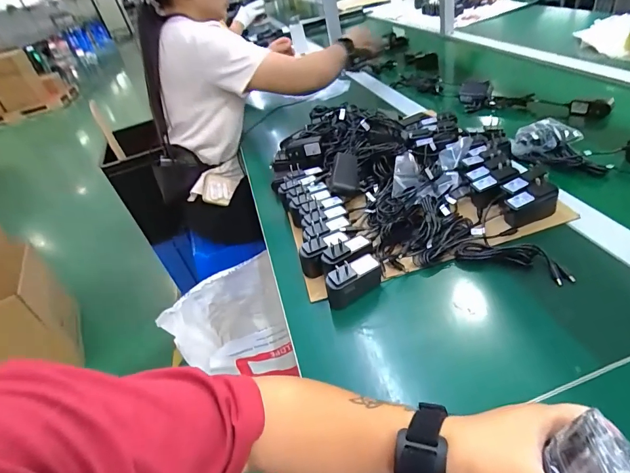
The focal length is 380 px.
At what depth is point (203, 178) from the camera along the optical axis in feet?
3.374

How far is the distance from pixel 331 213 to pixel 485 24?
1.519 m

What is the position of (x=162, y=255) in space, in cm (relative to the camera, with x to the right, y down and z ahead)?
(-61.7, 7.8, 159.8)

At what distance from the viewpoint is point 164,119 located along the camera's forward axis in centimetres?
98.9

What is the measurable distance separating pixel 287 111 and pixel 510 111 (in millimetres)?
546

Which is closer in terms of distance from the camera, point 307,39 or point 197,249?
point 197,249

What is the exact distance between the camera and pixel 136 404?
0.262 m

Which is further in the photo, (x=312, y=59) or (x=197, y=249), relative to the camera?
(x=197, y=249)

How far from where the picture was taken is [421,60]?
121.3cm

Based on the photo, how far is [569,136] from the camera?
2.174 feet

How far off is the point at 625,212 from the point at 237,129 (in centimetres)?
84.1

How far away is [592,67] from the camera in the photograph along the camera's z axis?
938 millimetres

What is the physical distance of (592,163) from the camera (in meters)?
0.580

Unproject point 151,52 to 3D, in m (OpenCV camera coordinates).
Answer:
(-0.411, -0.467, 0.998)

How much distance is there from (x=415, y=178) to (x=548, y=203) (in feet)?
0.655

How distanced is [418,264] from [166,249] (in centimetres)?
129.6

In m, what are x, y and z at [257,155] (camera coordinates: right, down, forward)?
(-0.163, -0.234, 1.113)

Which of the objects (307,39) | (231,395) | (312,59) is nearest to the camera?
(231,395)

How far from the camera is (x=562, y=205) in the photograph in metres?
0.519

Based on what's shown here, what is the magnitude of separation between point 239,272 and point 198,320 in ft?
0.488

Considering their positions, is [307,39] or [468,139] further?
[307,39]

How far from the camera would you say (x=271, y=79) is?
0.944 m

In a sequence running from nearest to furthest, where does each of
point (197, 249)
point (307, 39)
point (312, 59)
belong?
point (312, 59) → point (197, 249) → point (307, 39)
